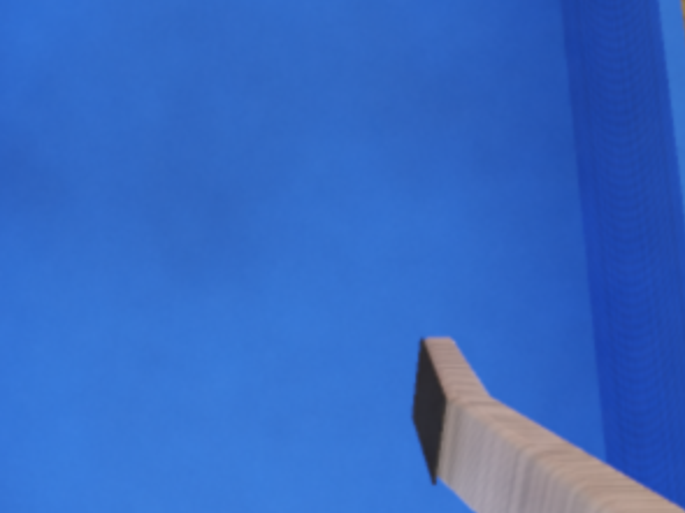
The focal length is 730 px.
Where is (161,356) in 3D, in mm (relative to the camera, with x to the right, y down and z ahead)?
(-50, 27, 198)

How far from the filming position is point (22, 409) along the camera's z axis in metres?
0.19

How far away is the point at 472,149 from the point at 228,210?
0.07 meters

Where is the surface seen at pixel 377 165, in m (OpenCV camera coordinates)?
(0.010, -0.026, 0.212)

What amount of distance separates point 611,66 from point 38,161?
15.7 cm

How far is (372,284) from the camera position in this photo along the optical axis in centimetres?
20.8

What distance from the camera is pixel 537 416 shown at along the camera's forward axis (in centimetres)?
21.1

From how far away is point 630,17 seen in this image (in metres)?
0.19

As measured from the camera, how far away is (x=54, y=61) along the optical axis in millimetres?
201

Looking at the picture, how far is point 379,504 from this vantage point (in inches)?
7.98

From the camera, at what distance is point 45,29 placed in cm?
20.1

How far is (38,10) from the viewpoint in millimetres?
201
